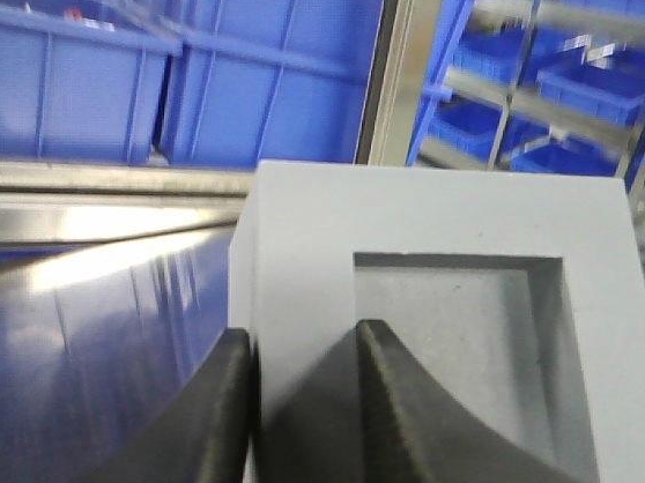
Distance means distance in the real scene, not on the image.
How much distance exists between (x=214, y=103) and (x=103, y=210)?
205 millimetres

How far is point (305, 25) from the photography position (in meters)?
0.74

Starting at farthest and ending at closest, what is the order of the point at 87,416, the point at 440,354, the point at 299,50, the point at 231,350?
the point at 299,50, the point at 87,416, the point at 440,354, the point at 231,350

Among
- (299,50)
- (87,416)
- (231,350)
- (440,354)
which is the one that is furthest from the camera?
(299,50)

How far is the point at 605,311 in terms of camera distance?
5.13 inches

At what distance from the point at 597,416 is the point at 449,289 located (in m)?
0.04

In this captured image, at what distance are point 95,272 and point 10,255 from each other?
0.09m

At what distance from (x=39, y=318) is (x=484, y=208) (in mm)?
479

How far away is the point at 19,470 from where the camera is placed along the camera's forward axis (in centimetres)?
36.6

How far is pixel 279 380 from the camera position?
0.359 feet

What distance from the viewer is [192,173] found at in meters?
0.69

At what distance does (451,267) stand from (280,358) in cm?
4.7

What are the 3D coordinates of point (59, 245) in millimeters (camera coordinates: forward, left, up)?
(609, 285, -4)

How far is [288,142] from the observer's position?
810 millimetres

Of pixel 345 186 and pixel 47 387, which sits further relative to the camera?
pixel 47 387

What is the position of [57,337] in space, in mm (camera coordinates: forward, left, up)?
(484, 227, -83)

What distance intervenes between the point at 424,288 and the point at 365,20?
72.5 centimetres

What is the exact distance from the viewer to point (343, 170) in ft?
0.40

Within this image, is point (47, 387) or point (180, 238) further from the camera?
point (180, 238)

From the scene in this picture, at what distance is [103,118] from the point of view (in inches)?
25.56

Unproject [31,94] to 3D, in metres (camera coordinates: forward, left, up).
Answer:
(0.592, 0.310, 0.157)

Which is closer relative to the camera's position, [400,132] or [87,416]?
[87,416]

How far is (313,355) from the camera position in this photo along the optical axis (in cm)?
11.2
